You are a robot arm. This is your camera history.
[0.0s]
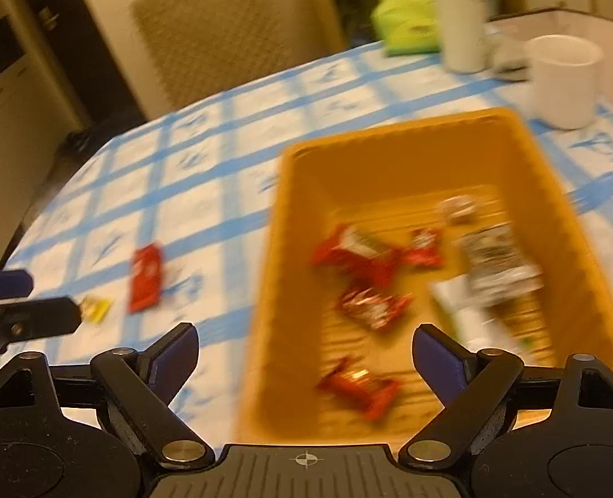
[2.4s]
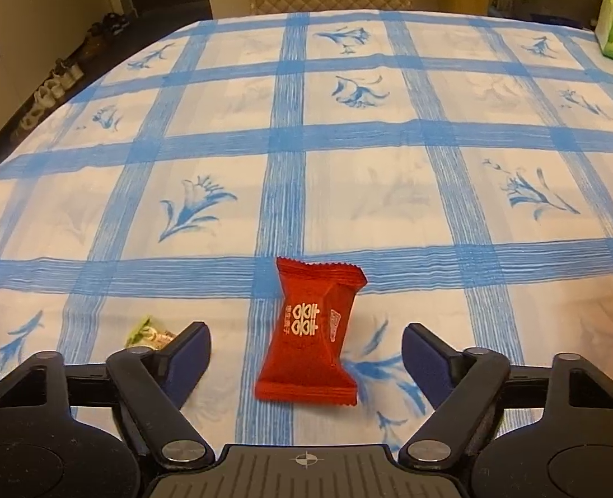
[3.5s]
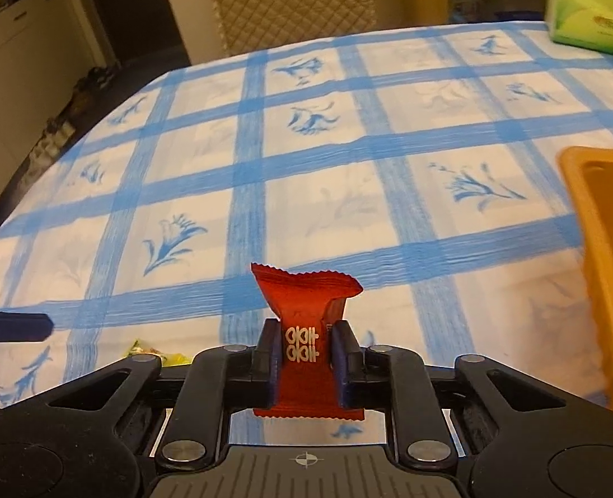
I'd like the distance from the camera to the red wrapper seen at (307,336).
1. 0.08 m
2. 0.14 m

2

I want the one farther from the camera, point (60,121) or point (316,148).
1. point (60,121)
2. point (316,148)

1

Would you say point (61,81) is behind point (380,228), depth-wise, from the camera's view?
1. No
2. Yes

2

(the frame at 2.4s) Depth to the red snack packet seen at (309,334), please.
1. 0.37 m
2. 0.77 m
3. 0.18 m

3

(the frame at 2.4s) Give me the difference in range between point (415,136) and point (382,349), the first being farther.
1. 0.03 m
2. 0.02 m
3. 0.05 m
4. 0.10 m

4

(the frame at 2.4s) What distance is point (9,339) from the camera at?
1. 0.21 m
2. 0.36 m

1

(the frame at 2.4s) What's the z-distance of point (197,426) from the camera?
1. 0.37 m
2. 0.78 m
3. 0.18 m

3

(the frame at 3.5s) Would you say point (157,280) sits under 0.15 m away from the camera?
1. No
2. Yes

1

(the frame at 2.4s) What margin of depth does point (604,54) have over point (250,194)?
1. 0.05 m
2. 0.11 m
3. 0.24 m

2

